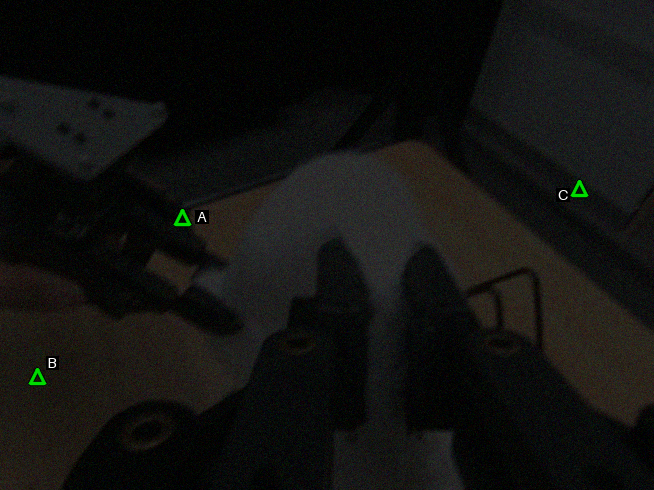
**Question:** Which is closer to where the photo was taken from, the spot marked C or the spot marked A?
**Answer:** The spot marked A.

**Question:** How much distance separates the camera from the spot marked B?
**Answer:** Roughly 0.37 meters.

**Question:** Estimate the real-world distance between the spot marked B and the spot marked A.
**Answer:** Roughly 0.22 meters.

